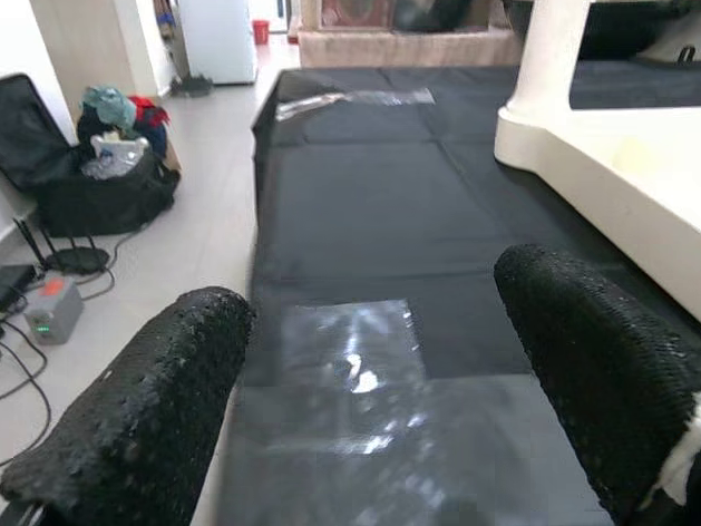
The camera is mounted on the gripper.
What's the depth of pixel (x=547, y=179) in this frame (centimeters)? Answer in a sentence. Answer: The distance between the lens and pixel (x=547, y=179) is 35.1 centimeters.
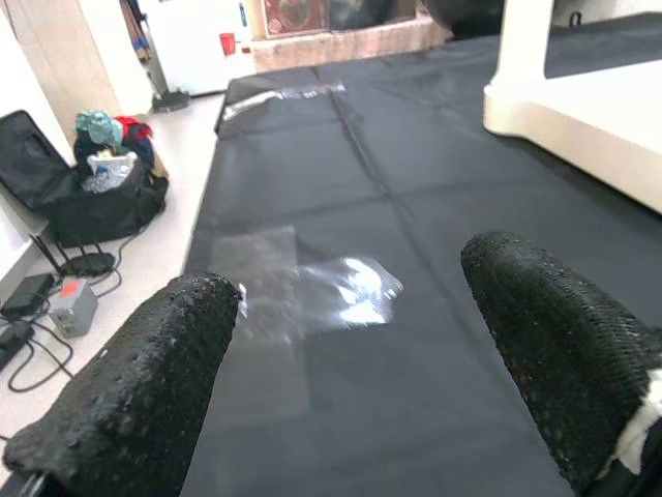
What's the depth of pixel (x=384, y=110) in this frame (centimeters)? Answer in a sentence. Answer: The distance between the lens and pixel (x=384, y=110) is 50.6 centimeters.
